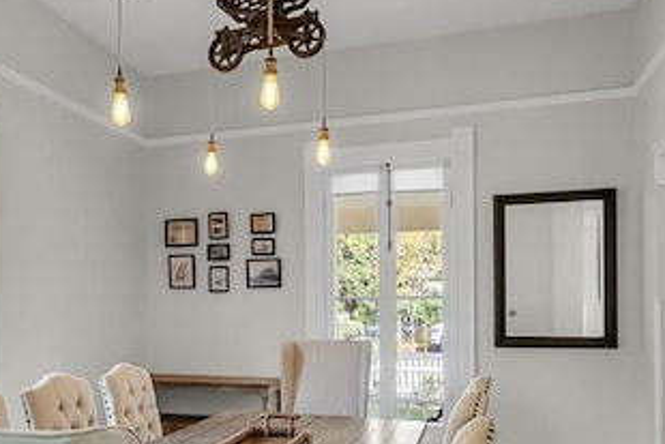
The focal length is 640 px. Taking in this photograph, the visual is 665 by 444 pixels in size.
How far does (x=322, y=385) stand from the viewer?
360 cm

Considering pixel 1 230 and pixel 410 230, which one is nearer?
pixel 1 230

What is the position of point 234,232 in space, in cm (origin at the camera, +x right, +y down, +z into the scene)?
(-73, 9, 471)

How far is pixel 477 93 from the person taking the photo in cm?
449

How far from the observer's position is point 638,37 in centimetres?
422

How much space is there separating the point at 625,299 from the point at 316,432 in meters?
2.26

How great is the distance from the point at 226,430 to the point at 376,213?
2.16m

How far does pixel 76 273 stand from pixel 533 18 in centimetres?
328

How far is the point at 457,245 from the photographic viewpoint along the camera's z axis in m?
4.37

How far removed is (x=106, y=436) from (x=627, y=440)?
12.6 feet

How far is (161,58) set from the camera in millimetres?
4681

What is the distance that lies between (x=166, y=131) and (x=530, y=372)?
10.1ft

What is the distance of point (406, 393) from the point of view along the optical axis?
435 centimetres

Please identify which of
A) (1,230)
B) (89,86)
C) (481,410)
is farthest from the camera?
(89,86)

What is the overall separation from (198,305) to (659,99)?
311 cm

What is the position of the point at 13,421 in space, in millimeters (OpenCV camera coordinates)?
(-1791, 1116, 3298)

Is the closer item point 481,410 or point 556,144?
point 481,410

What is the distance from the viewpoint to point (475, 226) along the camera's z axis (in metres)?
4.36

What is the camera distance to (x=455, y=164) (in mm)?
4440

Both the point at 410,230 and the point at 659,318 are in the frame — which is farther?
the point at 410,230

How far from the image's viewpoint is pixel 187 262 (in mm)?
4744

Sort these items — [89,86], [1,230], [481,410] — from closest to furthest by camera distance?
1. [481,410]
2. [1,230]
3. [89,86]

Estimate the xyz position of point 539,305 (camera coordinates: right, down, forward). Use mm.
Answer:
(1271, 546, 4212)
